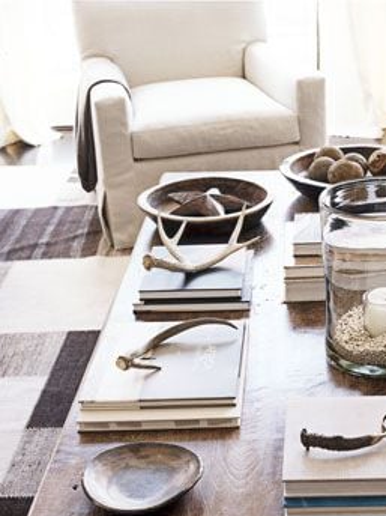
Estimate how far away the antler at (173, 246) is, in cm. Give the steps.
Edge pixels: (147, 252), (257, 244)
Real size ≈ 21.5 cm
Apparent size = √((257 - 147)² + (252 - 244)²) = 110 px
Focal length ≈ 970 px
Distance = focal length × real size / apparent size = 970 × 21.5 / 110 = 189.6 cm
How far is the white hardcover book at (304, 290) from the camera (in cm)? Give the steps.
Edge pixels: (284, 291), (325, 290)
Real size ≈ 7.8 cm
Apparent size = √((325 - 284)² + (291 - 290)²) = 41 px
Distance = focal length × real size / apparent size = 970 × 7.8 / 41 = 184.5 cm
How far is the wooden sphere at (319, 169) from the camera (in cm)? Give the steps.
Edge pixels: (326, 156), (316, 181)
Real size ≈ 5.9 cm
Apparent size = √((326 - 316)² + (181 - 156)²) = 27 px
Distance = focal length × real size / apparent size = 970 × 5.9 / 27 = 212.0 cm
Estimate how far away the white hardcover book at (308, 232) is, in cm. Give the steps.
Edge pixels: (306, 212), (306, 257)
Real size ≈ 8.5 cm
Apparent size = 257 - 212 = 45 px
Distance = focal length × real size / apparent size = 970 × 8.5 / 45 = 183.2 cm
